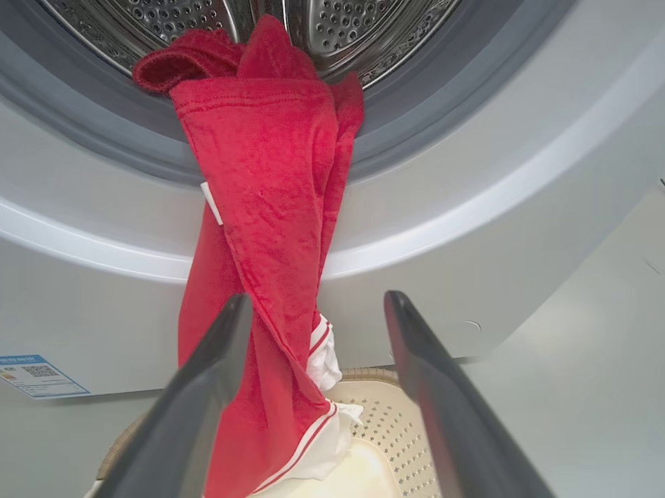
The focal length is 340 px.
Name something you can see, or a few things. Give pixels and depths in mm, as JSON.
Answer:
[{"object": "basket", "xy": [382, 429], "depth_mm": 314}, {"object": "clothes", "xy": [264, 208], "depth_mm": 173}]

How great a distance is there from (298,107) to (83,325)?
22.4 centimetres

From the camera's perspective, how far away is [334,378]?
0.859ft

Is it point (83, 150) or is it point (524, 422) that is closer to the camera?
point (83, 150)

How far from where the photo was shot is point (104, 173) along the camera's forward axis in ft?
0.582

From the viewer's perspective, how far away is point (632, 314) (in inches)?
21.21

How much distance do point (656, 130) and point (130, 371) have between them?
1.419 feet

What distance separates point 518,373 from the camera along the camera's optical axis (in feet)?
1.453

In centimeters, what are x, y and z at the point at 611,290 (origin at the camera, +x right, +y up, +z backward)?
(46.5, -6.9, -56.9)

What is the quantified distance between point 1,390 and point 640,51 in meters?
0.631

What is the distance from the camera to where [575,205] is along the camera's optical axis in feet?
0.768

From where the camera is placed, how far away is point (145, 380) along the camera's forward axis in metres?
0.317

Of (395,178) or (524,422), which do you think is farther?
(524,422)

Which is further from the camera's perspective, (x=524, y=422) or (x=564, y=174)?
(x=524, y=422)

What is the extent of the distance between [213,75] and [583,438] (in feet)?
1.738

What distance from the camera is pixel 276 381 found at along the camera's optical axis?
0.678 ft

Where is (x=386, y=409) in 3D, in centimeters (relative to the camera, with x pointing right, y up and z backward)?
(4.8, -14.5, -29.6)

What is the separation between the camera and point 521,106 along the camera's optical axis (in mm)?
191
